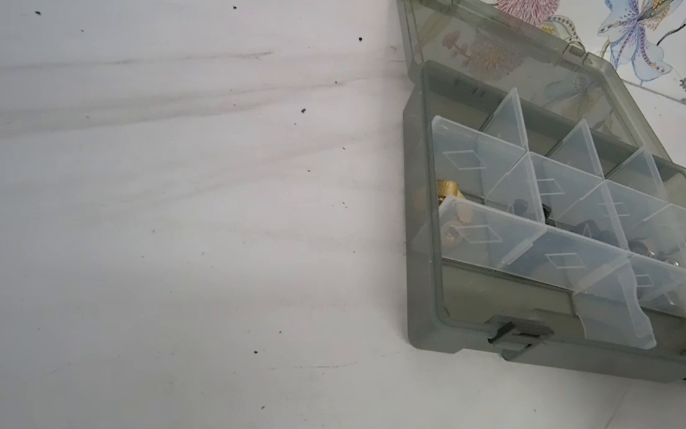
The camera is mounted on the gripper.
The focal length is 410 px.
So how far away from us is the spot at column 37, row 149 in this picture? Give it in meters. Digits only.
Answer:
0.241
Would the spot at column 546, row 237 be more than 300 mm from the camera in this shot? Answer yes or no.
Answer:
No
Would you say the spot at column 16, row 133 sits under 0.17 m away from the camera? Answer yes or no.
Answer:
No
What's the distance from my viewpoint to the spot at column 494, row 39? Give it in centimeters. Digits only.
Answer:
47.2
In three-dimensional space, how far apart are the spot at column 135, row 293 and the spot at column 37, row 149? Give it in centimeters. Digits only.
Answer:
8.8
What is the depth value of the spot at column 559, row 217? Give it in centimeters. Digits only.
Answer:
31.6
